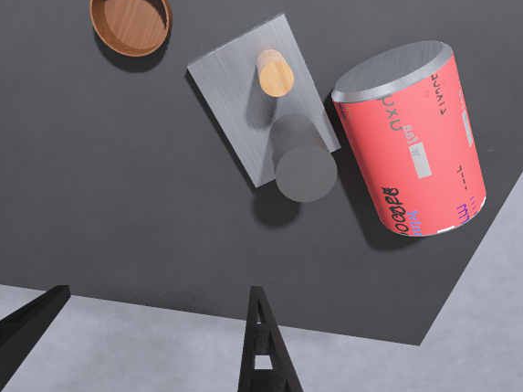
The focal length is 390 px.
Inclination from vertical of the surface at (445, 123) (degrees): 69 deg
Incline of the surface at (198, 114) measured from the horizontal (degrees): 0 deg
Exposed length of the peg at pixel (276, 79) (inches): 2.0 inches
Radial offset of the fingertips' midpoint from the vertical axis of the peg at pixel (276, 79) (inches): 2.8 inches
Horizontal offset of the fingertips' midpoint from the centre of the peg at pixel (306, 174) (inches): 2.5 inches
